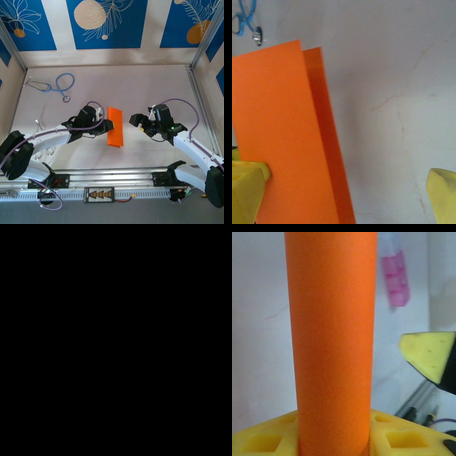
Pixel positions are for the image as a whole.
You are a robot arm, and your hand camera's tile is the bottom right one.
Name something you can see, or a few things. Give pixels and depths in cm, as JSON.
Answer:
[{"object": "sheet", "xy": [331, 329], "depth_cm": 5.4}]

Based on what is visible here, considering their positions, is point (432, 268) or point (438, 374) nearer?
point (438, 374)

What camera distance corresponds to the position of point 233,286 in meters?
0.154

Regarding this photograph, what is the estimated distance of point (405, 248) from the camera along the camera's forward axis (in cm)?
41.9

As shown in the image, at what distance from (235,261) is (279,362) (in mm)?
91

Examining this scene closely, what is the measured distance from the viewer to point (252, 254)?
16.4 centimetres

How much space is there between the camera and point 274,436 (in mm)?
70

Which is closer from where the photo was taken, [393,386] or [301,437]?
[301,437]

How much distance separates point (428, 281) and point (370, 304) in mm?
559

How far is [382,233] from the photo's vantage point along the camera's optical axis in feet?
1.047

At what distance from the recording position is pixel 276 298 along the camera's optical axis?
0.185 metres

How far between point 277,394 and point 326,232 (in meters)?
0.171

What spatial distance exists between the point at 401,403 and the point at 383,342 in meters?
0.163

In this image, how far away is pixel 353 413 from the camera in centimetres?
6.2

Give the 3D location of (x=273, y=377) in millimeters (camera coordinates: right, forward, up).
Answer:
(-63, 189, -30)

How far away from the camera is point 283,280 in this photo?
0.190m

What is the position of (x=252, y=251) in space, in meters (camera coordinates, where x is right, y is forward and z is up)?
(-0.073, 0.164, 0.073)

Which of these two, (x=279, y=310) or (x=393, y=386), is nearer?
(x=279, y=310)
